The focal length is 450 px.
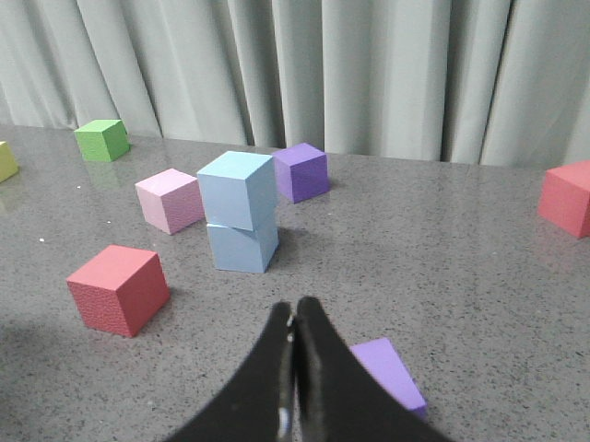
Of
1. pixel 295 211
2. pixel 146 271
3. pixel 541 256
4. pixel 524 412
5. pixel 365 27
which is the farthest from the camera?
pixel 365 27

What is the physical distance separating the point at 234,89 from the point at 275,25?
0.493 feet

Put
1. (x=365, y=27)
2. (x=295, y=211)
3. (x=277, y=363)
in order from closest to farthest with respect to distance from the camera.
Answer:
1. (x=277, y=363)
2. (x=295, y=211)
3. (x=365, y=27)

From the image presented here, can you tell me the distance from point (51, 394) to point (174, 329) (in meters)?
0.11

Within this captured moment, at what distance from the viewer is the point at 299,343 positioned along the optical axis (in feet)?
0.32

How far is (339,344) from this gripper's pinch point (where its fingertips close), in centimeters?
2.8

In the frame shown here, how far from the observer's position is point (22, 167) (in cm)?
86.4

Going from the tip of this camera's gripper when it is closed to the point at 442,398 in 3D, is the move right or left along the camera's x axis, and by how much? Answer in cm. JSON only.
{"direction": "right", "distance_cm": 11.3}

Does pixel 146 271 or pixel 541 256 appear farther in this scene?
pixel 541 256

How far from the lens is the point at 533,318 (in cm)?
41.7

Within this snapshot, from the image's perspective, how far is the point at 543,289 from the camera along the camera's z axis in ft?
1.47

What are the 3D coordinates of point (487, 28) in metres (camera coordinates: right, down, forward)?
(0.258, -0.242, 0.607)

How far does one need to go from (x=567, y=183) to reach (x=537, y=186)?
11.3 centimetres

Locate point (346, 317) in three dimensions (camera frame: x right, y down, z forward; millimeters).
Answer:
(52, 103, 439)

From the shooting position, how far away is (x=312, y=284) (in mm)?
486

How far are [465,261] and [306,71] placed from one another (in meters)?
0.44

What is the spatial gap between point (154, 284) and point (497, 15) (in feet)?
1.78

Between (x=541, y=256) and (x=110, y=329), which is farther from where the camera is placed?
(x=541, y=256)

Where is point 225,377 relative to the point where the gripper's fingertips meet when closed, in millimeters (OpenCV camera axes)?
(-60, 111, 275)

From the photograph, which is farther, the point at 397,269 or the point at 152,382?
the point at 397,269

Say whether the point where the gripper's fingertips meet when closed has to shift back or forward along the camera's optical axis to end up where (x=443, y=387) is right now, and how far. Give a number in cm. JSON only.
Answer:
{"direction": "forward", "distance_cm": 24.6}

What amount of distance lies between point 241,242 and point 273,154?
0.20 m

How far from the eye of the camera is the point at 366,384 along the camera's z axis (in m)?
0.08

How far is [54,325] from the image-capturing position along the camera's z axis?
0.47 metres

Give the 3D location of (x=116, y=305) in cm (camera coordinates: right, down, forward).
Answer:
(-16.3, 8.8, 42.3)

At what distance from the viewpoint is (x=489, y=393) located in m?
0.35

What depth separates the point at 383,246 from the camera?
53.4 centimetres
